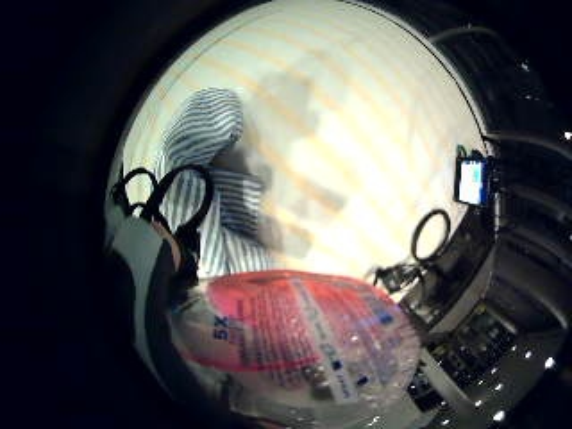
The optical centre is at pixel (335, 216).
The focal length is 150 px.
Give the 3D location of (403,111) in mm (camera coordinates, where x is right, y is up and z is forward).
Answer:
(134, 207, 221)

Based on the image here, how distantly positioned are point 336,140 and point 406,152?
141 mm

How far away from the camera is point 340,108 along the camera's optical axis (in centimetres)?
19.7

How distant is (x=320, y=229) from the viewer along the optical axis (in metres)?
0.25

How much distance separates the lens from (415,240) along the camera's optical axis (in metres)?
0.31

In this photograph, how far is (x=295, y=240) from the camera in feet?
0.80

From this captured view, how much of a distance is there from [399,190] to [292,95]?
256mm

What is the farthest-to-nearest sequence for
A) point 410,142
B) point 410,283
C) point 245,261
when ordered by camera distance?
point 410,283
point 410,142
point 245,261

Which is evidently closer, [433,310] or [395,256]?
[395,256]

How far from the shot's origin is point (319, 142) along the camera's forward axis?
207 millimetres

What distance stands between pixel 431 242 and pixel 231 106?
1.699 feet

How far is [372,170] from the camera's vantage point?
0.794 feet

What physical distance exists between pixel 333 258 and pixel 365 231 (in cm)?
8.0

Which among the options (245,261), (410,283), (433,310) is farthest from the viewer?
(433,310)

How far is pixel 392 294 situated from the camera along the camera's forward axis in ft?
1.14

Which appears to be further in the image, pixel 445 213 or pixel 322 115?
pixel 445 213

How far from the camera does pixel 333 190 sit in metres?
0.23

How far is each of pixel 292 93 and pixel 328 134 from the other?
0.09 metres

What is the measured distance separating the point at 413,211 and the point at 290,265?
277 mm

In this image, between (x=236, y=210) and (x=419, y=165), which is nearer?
(x=236, y=210)

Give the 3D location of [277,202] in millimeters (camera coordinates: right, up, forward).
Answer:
(-90, 21, 218)

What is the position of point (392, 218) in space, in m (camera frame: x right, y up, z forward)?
(0.115, -0.006, 0.282)

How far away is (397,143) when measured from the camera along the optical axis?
0.24 meters
